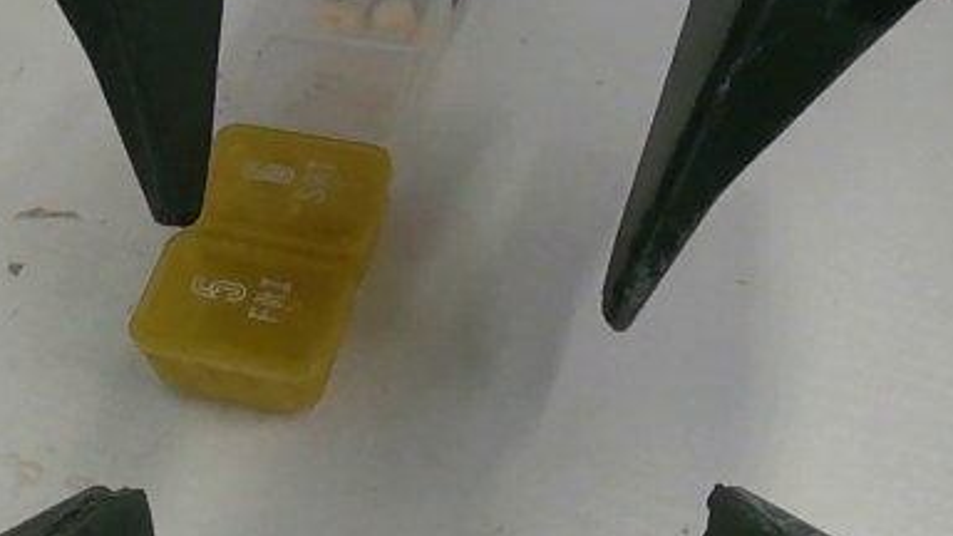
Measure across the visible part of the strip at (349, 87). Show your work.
Real size ≈ 4.2 cm
Endpoints: (259, 55), (418, 112)
Size in the image = √((418 - 259)² + (112 - 55)²) = 169 px
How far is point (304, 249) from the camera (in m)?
0.197
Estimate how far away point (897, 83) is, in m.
0.237
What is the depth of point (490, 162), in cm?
23.4
